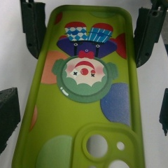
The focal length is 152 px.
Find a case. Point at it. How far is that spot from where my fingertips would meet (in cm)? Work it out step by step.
Where the fingertips would meet: pixel (90, 92), depth ≈ 11.2 cm
Case: pixel (85, 105), depth ≈ 9.7 cm
Ahead = object depth − fingertip depth = 9.7 − 11.2 = -1.5 cm
Right of the fingertips ≈ -0.4 cm
Down from the fingertips ≈ 0.7 cm
Distance = √(ahead² + right² + down²) = √((-1.5)² + (-0.4)² + 0.7²) = 1.7 cm
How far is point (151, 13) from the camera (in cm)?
9.8
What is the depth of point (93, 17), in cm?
13.0
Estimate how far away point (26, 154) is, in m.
0.086
